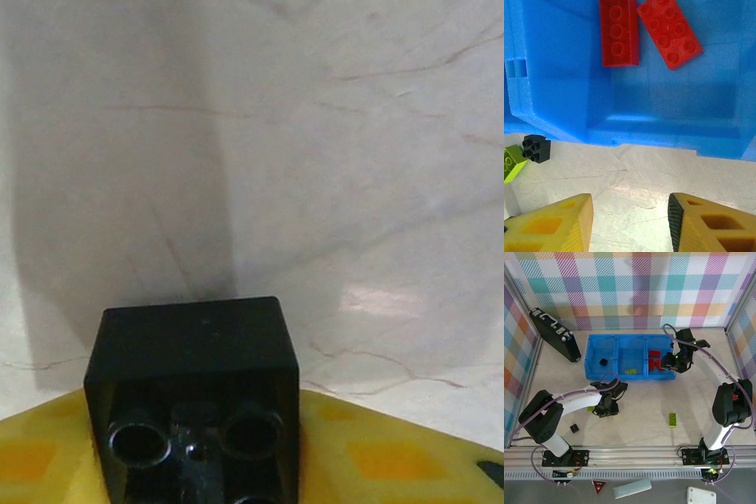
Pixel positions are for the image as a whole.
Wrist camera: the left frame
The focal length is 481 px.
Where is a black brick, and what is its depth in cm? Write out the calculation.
Pixel: (192, 354)
Endpoints: (88, 410), (299, 410)
Size in the image = 299 - 88 = 211 px
Physical size ≈ 3.3 cm
Depth = focal length × physical size / size in the image = 481 × 3.3 / 211 = 7.5 cm
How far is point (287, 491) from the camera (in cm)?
8.0
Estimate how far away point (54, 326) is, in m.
0.09
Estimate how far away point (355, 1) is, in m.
0.07
